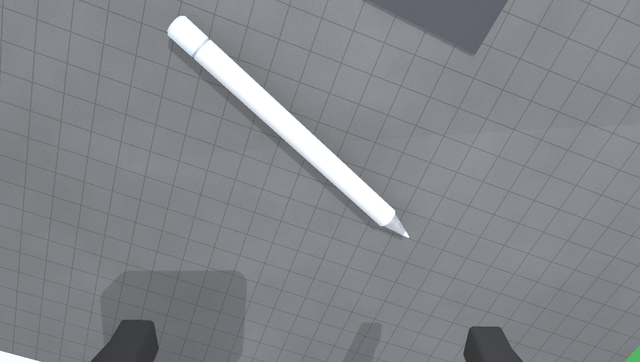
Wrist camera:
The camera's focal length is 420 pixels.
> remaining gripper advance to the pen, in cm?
6.3 centimetres
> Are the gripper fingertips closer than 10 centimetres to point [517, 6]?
No
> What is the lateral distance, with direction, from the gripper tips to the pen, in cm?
1.2 centimetres left
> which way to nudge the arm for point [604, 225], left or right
Right
